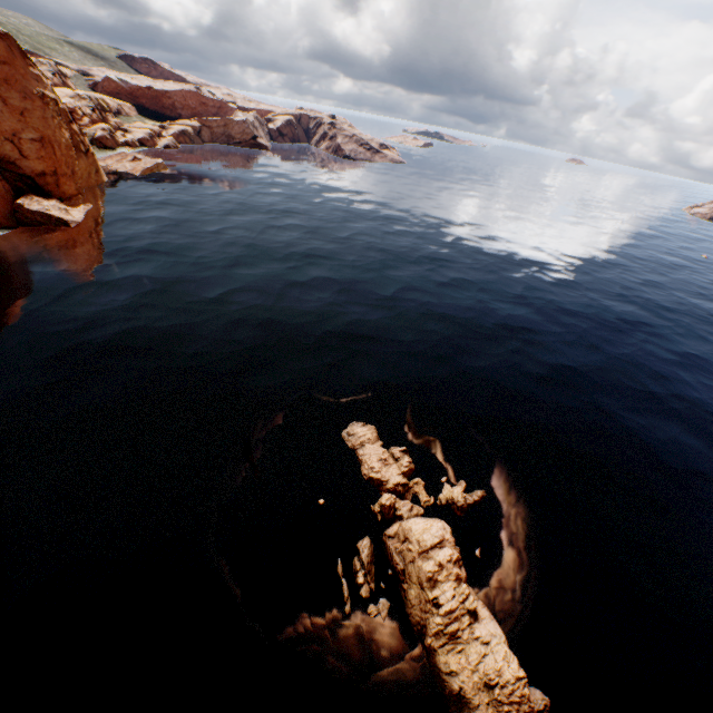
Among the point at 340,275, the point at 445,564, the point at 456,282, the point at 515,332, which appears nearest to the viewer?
the point at 445,564

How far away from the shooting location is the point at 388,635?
52.3 ft

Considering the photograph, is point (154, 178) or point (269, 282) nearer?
point (269, 282)

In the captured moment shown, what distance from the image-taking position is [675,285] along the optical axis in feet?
210

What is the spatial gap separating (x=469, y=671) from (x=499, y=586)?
484 centimetres

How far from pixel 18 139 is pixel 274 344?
154 ft

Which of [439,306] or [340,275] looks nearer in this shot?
[439,306]

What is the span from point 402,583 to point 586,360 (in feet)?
106

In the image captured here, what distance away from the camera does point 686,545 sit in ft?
72.0

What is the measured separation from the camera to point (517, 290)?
51.0 m

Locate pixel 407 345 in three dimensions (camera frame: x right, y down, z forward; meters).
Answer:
(4.99, -1.04, 35.06)

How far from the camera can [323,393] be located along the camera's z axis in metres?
27.8

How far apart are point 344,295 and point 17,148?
46610 millimetres

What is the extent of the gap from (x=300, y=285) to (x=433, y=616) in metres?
34.4

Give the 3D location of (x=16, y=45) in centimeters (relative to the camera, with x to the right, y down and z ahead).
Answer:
(-4299, -3933, 4503)

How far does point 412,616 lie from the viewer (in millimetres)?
16406

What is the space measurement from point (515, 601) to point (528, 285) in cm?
4548

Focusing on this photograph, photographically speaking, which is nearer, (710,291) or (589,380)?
(589,380)

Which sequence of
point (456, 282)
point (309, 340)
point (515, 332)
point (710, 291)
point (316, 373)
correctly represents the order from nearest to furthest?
point (316, 373)
point (309, 340)
point (515, 332)
point (456, 282)
point (710, 291)

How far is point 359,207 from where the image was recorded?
74.1 metres

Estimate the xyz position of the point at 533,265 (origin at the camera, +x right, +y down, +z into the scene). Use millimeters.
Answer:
(30214, -15536, 61000)

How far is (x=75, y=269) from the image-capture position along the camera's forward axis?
1464 inches

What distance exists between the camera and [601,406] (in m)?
31.9
